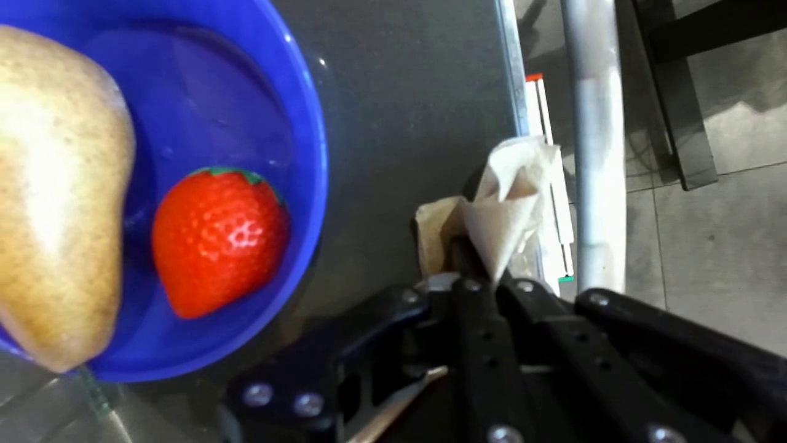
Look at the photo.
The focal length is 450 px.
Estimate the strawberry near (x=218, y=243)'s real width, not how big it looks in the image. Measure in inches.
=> Approx. 1.7in.
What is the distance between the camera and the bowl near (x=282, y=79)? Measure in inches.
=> Approx. 5.9in.
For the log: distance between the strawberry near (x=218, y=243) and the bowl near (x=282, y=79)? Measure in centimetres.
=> Approx. 5.8cm.
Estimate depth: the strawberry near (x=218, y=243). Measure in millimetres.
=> Approx. 134mm.
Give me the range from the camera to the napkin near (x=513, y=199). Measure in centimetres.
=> Approx. 13.7cm.
